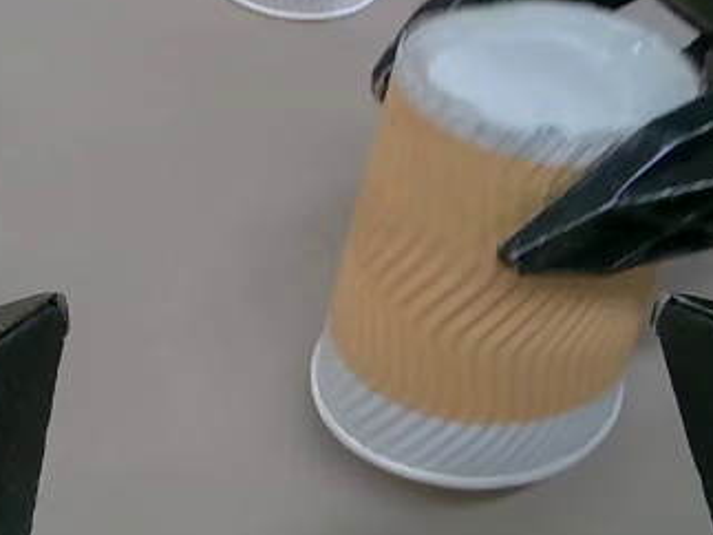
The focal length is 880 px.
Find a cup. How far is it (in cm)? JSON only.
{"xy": [480, 268], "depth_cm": 15.5}
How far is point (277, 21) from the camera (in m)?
0.305
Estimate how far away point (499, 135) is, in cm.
14.2
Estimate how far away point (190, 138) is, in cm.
26.7
